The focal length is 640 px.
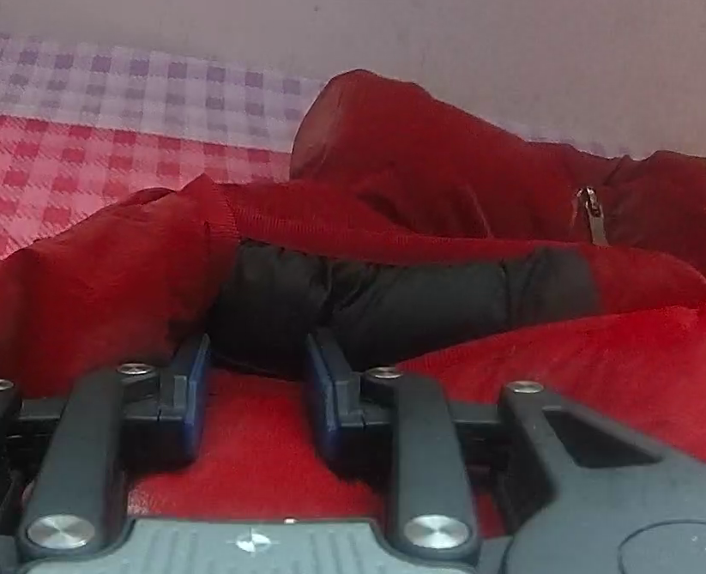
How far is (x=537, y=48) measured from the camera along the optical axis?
398 millimetres

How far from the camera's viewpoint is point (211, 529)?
7.0cm

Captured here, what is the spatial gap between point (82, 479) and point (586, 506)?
2.46 inches

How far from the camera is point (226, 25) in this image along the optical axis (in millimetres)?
384

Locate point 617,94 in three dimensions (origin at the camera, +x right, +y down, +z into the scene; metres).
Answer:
(0.194, -0.130, 0.419)

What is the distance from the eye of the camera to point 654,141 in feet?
1.449

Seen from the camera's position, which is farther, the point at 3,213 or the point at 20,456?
the point at 3,213

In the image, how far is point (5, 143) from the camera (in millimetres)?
293

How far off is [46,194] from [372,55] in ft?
0.754

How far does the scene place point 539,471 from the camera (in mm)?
83

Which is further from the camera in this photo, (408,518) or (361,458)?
(361,458)

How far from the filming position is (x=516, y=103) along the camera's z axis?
423mm

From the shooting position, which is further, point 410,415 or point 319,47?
point 319,47

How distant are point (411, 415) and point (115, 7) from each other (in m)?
0.378

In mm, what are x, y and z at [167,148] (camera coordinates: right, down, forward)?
(-98, -73, 325)

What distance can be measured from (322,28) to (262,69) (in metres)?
0.048

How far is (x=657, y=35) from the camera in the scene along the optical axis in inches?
15.45

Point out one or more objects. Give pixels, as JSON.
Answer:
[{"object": "red jacket", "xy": [560, 377]}]
